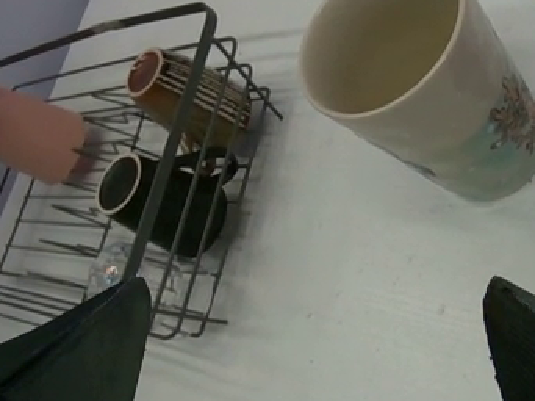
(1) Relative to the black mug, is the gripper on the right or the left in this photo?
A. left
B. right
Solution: B
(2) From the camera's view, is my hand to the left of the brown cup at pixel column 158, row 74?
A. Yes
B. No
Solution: B
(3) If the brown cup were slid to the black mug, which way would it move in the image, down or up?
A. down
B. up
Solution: A
